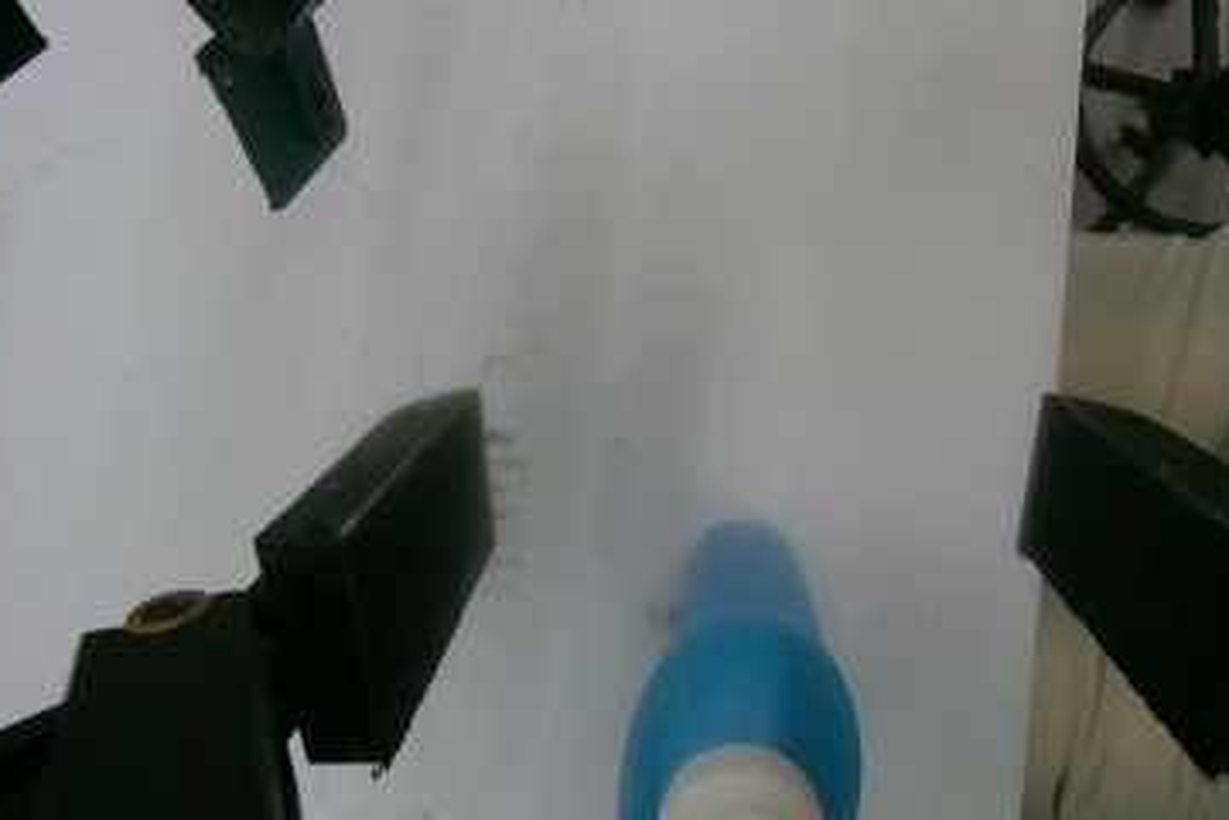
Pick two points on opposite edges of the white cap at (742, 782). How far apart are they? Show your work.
Physical size ≈ 2.5 cm
Opposite edges: (674, 782), (807, 782)
Apparent size = 807 - 674 = 133 px
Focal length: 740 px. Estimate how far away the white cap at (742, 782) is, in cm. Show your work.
Distance from the camera = focal length · physical size / apparent size = 740 · 2.5 / 133 = 13.9 cm
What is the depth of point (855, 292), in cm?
31.7
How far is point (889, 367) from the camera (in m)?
0.316
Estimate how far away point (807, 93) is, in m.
0.319
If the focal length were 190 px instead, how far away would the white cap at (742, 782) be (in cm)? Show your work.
Distance from the camera = focal length · physical size / apparent size = 190 · 2.5 / 133 = 3.6 cm
